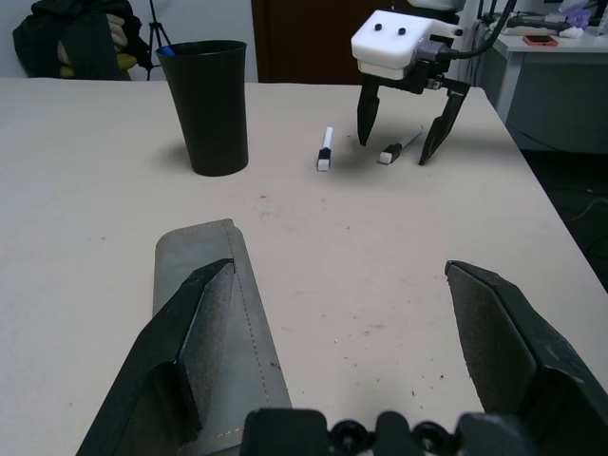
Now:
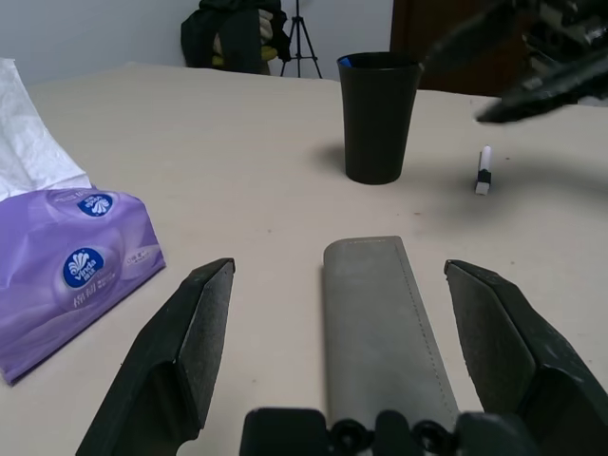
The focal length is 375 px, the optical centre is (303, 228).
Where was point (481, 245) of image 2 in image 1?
[322, 217]
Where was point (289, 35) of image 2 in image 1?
[148, 42]
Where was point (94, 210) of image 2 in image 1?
out of view
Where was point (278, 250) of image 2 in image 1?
[112, 256]
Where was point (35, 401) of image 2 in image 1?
out of view
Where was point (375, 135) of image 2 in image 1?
[210, 123]
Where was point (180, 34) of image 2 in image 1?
[14, 43]
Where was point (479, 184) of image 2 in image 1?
[320, 162]
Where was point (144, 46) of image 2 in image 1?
out of view
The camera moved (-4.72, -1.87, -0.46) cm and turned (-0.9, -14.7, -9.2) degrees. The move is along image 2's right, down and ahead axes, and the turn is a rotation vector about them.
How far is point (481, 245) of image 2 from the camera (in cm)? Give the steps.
Match in image 1: (322, 217)
Lens distortion: small
Without the rotation = (322, 217) rotated by (0.9, 14.7, 9.2) degrees = (424, 222)
Disparity in x = 424 − 481 = -57 px
Pixels from centre = 424 − 303 = 121 px
Depth = (focal length × move right − pixels from centre × move ahead) / disparity = (375 × (-4.72) − 121 × (-0.46)) / (-57) = (-1770 − (-55.66)) / (-57) = -1714.34 / (-57) = 30.1 cm
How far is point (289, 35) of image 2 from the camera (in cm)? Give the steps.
Match in image 1: (148, 42)
Lens distortion: small
Without the rotation = (148, 42) rotated by (0.9, 14.7, 9.2) degrees = (280, 32)
Disparity in x = 280 − 289 = -9 px, too small to triangulate
Depth by eye ≈ 217.4 cm
